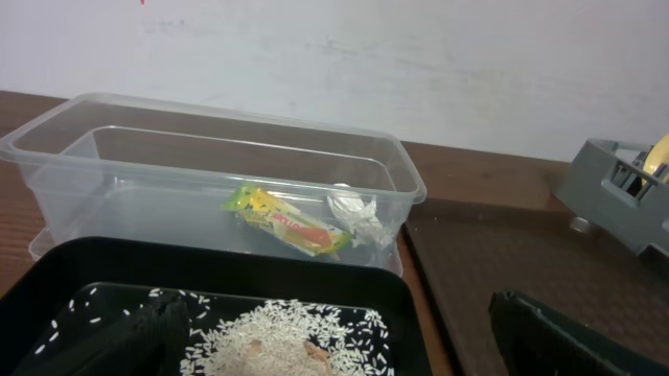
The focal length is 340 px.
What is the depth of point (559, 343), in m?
0.065
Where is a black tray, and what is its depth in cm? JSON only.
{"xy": [123, 266], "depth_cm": 26.3}
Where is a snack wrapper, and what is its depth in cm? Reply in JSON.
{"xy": [268, 213], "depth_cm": 27.0}
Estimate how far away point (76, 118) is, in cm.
30.5
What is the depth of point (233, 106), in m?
0.571
